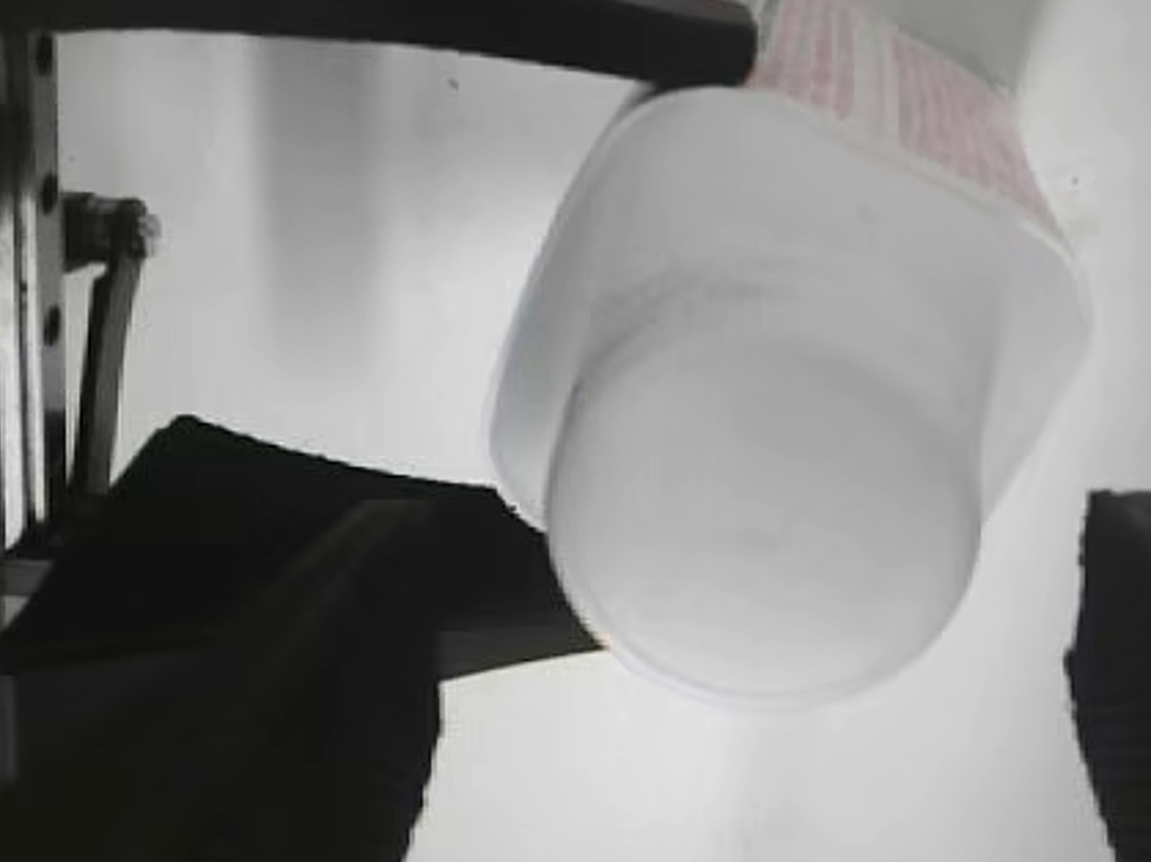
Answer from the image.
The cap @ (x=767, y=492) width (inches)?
1.5 in

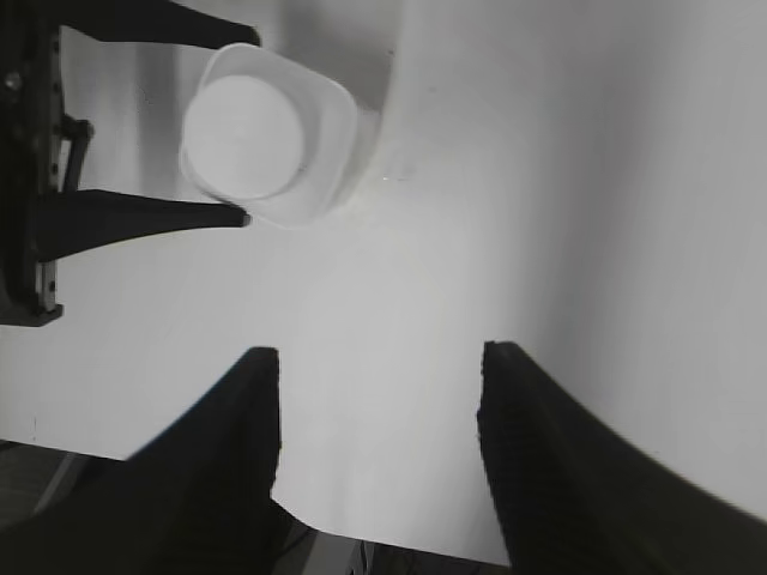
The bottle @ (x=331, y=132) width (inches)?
2.2 in

